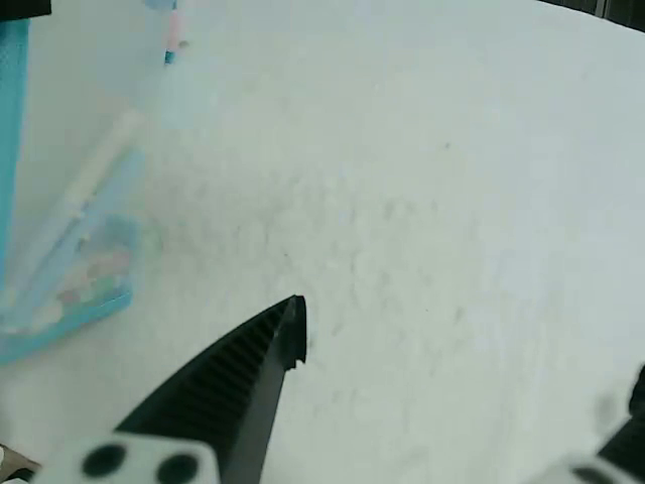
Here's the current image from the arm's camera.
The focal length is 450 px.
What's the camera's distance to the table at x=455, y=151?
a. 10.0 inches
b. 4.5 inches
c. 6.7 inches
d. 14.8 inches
d.

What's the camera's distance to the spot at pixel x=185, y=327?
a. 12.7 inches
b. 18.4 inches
a.

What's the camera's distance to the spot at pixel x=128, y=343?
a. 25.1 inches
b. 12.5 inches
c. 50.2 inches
b.

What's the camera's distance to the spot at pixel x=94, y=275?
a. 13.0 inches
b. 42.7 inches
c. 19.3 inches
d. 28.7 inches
a.

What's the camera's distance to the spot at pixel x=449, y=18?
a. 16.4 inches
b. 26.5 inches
a.

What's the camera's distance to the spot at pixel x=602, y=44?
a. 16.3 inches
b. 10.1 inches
a.

